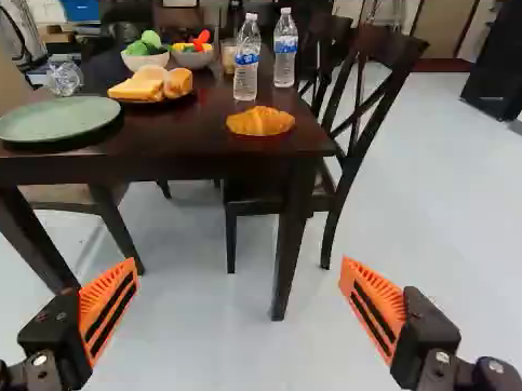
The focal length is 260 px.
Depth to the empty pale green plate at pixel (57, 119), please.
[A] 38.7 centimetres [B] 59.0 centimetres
[B]
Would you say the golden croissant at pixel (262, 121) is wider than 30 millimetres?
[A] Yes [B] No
[A]
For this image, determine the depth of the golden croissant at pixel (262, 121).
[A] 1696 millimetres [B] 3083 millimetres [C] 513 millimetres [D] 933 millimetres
[C]
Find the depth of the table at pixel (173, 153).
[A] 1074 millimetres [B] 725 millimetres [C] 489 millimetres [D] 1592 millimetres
[C]
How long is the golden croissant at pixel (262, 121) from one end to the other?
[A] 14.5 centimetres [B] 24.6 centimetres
[A]
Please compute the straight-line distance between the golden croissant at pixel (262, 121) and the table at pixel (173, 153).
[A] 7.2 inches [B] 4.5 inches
[A]
